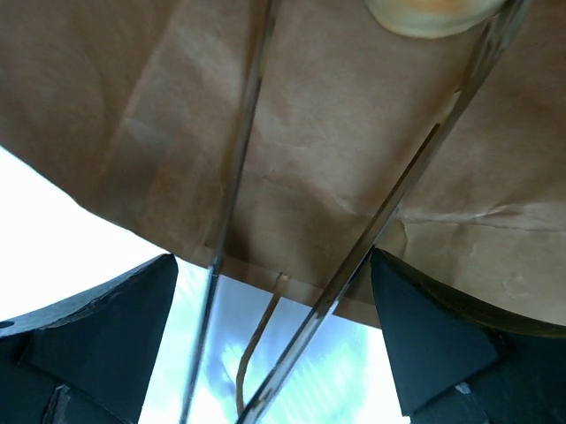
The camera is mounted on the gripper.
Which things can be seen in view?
Brown paper, two long dark strips, a thin brown cord-like piece, a pale rounded object and two dark gripper fingers.
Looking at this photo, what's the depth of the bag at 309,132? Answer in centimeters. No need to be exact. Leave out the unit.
15
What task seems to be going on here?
The gripper seems to be reaching toward or handling a brown paper item, perhaps a bag.
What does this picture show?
A close view past two dark gripper fingers shows crinkled brown paper, possibly a bag, with two long thin dark strips and a pale rounded object at the top edge.
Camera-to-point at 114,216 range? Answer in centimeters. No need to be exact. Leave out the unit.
17
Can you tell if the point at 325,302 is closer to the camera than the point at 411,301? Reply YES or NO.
NO.
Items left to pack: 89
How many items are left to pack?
89 items
